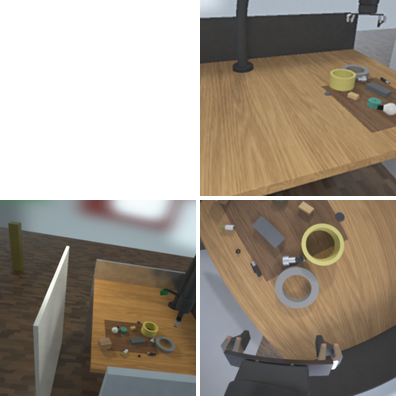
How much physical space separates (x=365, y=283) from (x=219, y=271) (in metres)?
0.452

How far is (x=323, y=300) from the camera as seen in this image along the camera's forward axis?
342 mm

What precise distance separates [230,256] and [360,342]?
0.565 meters

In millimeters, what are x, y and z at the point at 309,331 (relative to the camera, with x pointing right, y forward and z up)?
(39, 396, -117)

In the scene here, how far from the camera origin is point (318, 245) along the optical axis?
0.906 ft

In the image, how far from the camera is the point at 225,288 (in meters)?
0.693

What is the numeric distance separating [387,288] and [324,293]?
8.65 inches

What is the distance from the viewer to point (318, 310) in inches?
14.07

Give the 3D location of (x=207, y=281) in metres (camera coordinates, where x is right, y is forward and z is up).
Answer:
(-0.538, 0.556, 0.095)

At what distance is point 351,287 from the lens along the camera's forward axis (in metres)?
0.321

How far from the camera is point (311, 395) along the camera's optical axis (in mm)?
334

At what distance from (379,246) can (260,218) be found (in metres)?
0.330

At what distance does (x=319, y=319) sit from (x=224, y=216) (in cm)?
44.0

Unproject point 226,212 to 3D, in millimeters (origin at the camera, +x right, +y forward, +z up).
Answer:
(-204, 234, 247)

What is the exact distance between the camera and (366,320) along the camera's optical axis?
0.369 meters

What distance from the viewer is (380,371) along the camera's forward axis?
0.918ft

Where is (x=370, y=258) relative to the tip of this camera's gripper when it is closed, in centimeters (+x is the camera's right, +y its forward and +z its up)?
(22.8, 13.3, 16.2)

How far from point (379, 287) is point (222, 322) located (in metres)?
0.753

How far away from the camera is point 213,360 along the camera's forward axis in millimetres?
406
